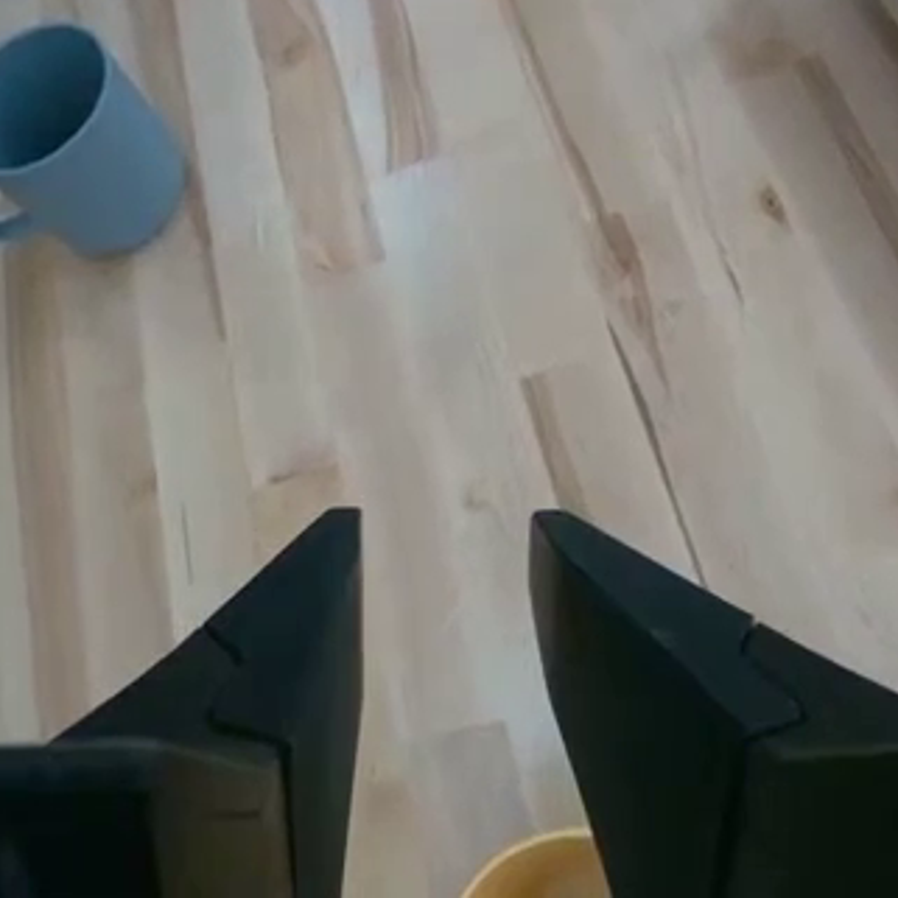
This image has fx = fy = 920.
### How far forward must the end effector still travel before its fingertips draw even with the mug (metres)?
0.389 m

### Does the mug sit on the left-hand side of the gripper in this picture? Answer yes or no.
yes

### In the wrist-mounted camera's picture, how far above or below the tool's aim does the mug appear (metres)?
0.035 m up

